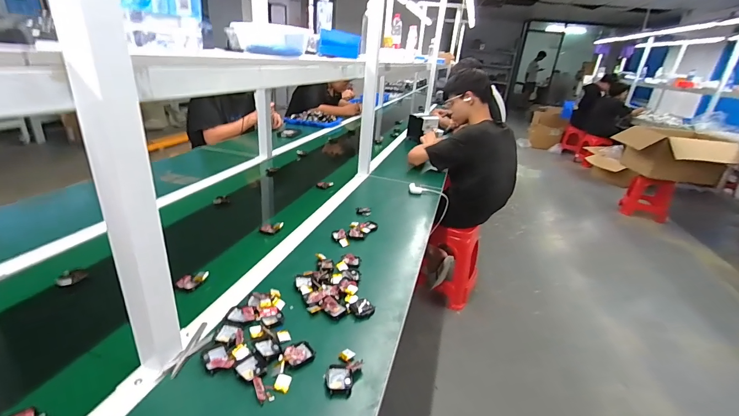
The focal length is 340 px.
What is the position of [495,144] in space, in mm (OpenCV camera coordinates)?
(491, -246, 1339)

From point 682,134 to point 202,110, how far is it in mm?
2757

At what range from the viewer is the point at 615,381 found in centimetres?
125.7

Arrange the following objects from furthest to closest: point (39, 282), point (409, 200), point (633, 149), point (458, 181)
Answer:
point (633, 149)
point (458, 181)
point (409, 200)
point (39, 282)

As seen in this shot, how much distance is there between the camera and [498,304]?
1603 millimetres

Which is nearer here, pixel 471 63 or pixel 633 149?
pixel 471 63

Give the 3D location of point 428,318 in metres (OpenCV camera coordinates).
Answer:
(0.257, 0.484, 1.504)

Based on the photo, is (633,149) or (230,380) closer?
(230,380)

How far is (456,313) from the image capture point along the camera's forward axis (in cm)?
160.5

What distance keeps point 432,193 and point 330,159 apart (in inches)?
56.28

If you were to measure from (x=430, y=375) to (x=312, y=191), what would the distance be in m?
0.817

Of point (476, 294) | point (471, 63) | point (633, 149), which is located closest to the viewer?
point (476, 294)

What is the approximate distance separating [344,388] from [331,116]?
175.2 centimetres

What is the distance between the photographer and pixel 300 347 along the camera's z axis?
0.531 meters

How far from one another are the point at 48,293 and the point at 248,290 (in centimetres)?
44.4

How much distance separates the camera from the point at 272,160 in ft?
4.753

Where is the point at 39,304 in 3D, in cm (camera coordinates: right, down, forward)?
(-67.2, 19.6, 69.9)

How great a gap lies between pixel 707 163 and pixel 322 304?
2.505 metres

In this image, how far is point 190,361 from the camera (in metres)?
0.497

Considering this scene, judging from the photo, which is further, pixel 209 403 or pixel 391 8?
pixel 391 8

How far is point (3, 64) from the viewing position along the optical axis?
28.8 centimetres

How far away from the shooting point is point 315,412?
1.493 ft

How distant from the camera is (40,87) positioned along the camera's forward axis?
31.6 centimetres
